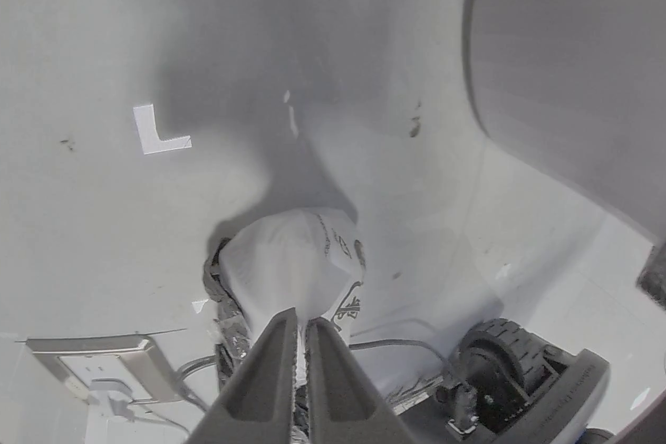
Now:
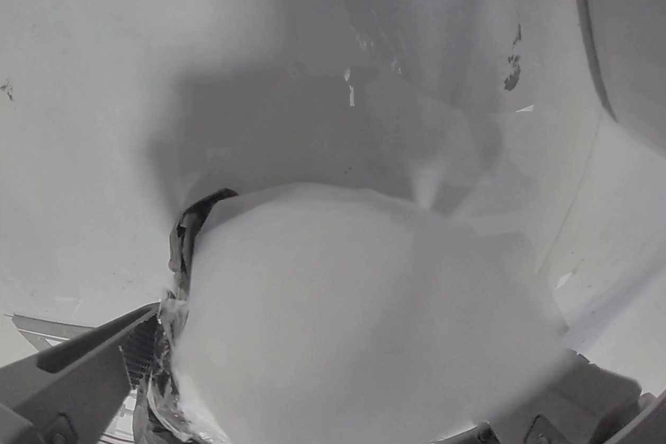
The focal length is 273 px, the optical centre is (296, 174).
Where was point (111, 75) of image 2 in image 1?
[165, 139]
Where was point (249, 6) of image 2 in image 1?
[261, 100]
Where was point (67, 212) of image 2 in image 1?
[111, 238]
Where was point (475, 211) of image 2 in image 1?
[398, 213]
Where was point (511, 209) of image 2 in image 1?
[424, 210]
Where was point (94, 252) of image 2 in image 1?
[130, 268]
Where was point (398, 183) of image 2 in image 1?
[347, 199]
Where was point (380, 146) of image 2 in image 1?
[335, 178]
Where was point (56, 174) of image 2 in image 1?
[107, 209]
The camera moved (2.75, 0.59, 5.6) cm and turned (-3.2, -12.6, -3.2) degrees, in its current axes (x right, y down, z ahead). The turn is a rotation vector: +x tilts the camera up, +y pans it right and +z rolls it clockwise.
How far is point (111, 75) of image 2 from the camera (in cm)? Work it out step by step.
In image 1: (165, 139)
Lens distortion: too large to triangulate
Estimated depth ≈ 7.6 cm
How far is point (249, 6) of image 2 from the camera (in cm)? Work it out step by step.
In image 1: (261, 100)
Lens distortion: too large to triangulate
Estimated depth ≈ 7.2 cm
